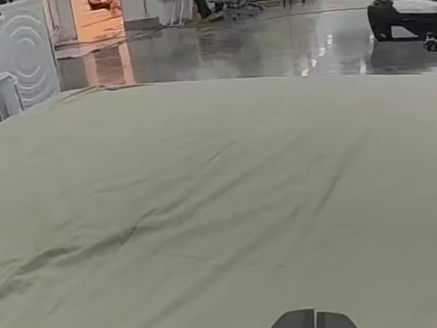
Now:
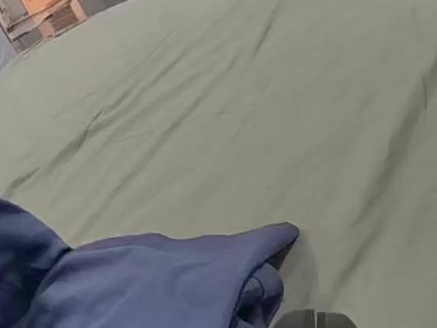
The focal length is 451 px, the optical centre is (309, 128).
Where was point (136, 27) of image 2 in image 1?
[195, 119]
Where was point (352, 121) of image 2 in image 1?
[414, 322]
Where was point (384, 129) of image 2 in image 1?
out of view
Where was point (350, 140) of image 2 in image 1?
out of view
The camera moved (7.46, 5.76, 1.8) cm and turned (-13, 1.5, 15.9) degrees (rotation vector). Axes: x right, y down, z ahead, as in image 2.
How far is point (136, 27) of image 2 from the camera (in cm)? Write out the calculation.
In image 1: (195, 119)
Lens distortion: too large to triangulate
Depth ≈ 90.3 cm
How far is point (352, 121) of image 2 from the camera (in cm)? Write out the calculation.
In image 1: (414, 322)
Lens distortion: too large to triangulate
Depth ≈ 36.6 cm
